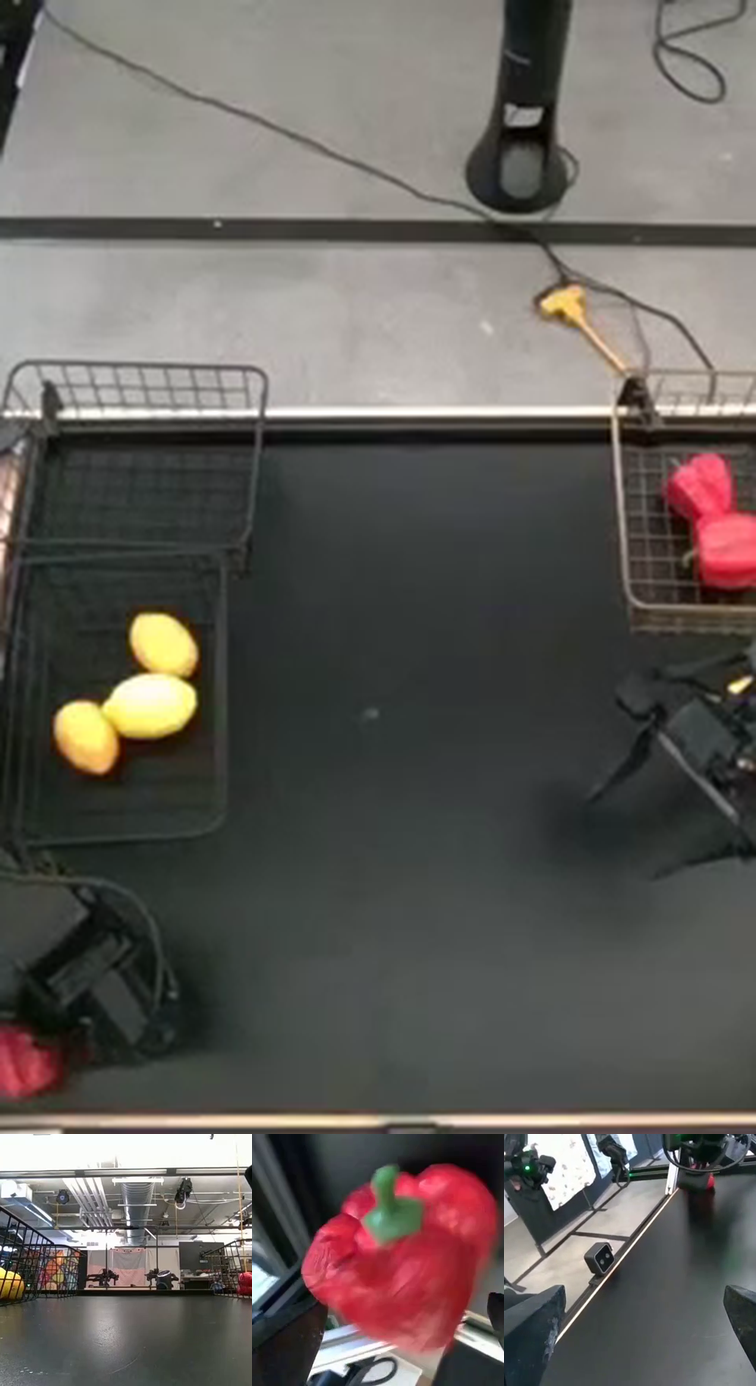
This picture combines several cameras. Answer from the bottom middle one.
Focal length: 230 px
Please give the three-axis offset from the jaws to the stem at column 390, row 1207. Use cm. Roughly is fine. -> 1 to the left, then 5 up, then 2 back
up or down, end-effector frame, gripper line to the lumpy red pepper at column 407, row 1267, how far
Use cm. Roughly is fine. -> 3 up
